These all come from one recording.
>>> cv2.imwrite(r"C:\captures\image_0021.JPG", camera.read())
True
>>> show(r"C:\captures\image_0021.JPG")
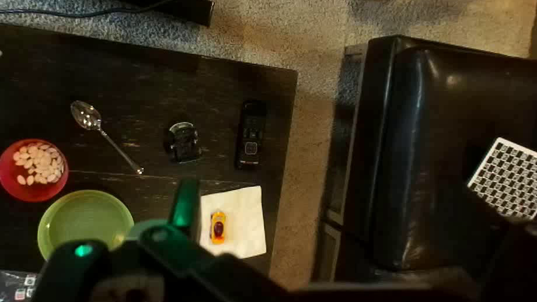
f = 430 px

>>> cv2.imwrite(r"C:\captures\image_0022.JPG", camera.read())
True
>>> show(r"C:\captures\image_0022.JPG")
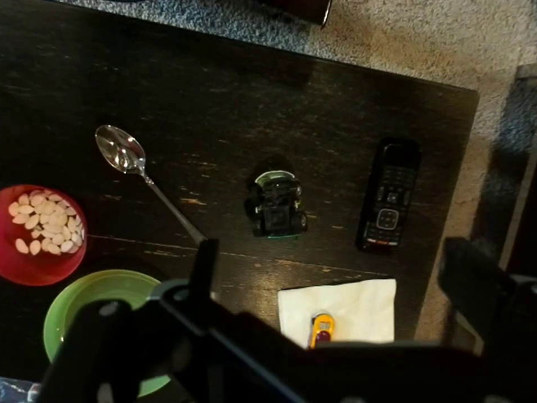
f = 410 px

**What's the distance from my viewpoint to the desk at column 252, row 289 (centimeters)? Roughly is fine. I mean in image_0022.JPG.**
55 cm

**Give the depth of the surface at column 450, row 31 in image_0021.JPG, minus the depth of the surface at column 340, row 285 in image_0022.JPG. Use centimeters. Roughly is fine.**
101 cm

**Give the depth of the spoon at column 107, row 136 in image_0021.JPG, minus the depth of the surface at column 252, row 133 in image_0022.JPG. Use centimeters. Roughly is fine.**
34 cm

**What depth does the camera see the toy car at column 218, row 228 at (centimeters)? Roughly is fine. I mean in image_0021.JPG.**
94 cm

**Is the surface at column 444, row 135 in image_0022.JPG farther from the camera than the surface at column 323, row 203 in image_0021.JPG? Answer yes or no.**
no

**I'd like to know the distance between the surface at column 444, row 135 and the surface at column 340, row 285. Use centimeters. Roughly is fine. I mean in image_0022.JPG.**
24 cm

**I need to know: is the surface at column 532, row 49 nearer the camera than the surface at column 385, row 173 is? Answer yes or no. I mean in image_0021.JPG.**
no

